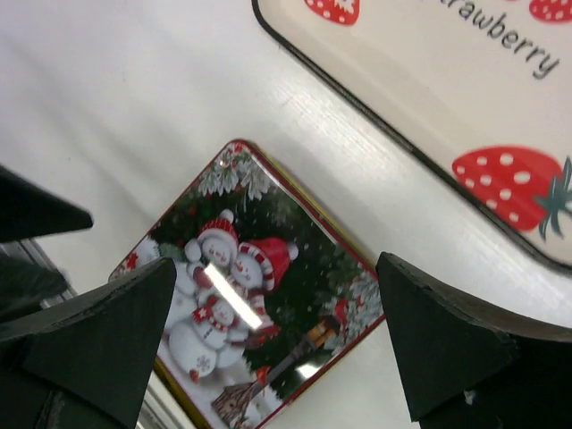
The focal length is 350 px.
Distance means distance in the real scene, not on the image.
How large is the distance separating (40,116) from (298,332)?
1.306 ft

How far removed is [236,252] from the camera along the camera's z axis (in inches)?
10.38

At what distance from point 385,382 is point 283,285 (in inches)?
4.94

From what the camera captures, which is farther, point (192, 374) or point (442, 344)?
point (192, 374)

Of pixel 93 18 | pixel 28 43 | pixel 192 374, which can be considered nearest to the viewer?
pixel 192 374

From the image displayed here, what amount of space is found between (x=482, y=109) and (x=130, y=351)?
26.9 cm

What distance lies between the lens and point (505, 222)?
9.68 inches

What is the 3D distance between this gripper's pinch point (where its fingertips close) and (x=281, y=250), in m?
0.105

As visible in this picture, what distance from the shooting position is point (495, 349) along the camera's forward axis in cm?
6.5

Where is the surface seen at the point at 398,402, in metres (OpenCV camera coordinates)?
(0.090, 0.151, 0.284)

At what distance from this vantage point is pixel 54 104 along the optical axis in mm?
406

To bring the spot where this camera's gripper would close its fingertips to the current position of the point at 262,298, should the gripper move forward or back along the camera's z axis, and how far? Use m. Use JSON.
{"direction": "forward", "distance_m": 0.107}

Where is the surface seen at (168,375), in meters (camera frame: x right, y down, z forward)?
(-0.095, 0.127, 0.280)

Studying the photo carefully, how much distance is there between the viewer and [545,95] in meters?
0.242

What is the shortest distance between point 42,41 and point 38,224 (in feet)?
0.906

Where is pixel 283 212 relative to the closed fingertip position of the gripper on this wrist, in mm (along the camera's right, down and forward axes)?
(2, -23, 105)

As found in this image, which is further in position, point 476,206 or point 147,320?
point 476,206

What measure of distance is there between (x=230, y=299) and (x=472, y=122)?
0.728 ft

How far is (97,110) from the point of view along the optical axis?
38.4cm

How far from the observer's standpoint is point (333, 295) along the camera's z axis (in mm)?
242

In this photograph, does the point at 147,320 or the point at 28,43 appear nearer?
the point at 147,320

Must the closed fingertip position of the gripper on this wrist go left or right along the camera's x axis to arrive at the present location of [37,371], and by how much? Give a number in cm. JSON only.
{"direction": "left", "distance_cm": 4.4}

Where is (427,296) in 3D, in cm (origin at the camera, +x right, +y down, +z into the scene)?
(3.8, 2.2, 9.6)

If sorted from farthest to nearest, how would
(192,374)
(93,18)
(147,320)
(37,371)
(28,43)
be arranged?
(28,43) → (93,18) → (192,374) → (147,320) → (37,371)

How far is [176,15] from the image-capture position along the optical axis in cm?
34.7

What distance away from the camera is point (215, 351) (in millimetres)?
264

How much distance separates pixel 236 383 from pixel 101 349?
0.189 m
